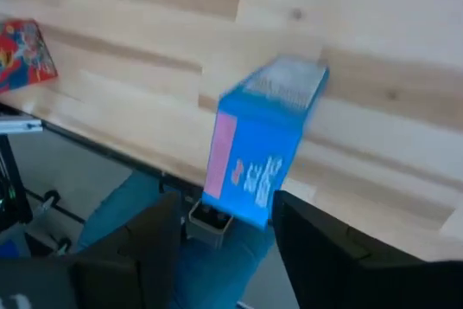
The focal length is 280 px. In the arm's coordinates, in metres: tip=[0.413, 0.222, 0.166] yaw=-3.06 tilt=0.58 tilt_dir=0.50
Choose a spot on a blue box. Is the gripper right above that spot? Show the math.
Blue box: pixel (264, 108)
Where the gripper would land: (265, 152)
Offset right in the image ≈ -0.005 m
Offset up in the image ≈ 0.021 m
Image right, in the arm's axes = (cos(yaw), sin(yaw)) = (cos(-3.06), sin(-3.06)) = (-0.997, -0.082)
Image up, in the arm's axes = (-sin(yaw), cos(yaw)) = (0.082, -0.997)
Move = offset right * image right + offset up * image up = -0.005 * (-0.997, -0.082) + 0.021 * (0.082, -0.997) = (0.007, -0.021) m
Target = tip + move = (0.413, 0.222) + (0.007, -0.021) = (0.420, 0.201) m
Distance to move = sqrt(0.007^2 + (-0.021)^2) = 0.022 m
Lined up (within 0.02 m)? 0.022 >= 0.02, so no
